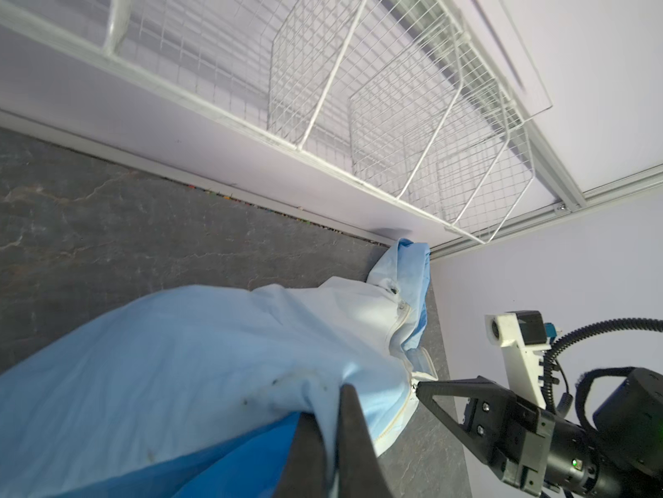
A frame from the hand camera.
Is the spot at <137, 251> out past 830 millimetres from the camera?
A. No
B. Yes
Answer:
A
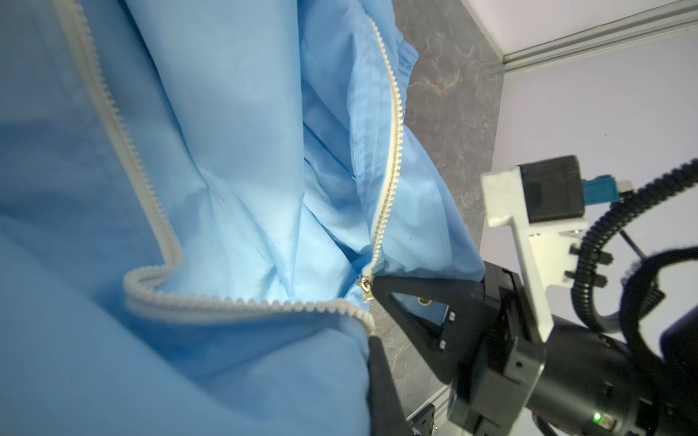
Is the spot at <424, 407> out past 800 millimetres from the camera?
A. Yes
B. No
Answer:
B
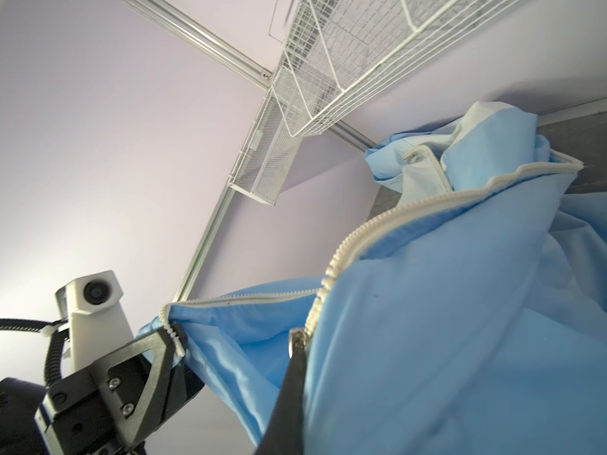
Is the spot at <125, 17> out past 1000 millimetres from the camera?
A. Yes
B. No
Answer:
B
